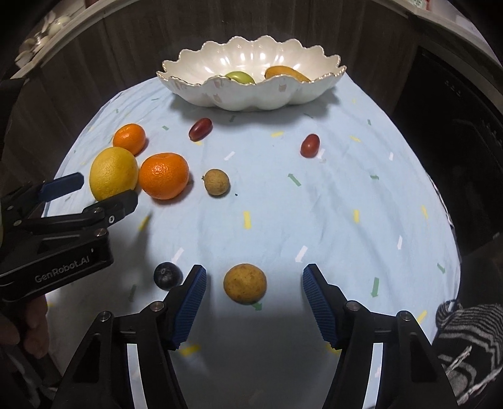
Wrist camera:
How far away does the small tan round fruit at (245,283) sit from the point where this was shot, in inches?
The depth is 4.5 inches.
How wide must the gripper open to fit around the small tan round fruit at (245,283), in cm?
About 2.7 centimetres, judging by the image.
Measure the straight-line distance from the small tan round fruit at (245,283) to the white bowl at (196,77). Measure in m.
About 0.344 metres.
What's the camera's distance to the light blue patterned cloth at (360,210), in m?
That's 0.155 metres.
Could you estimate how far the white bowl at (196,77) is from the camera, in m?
Around 0.272 metres.
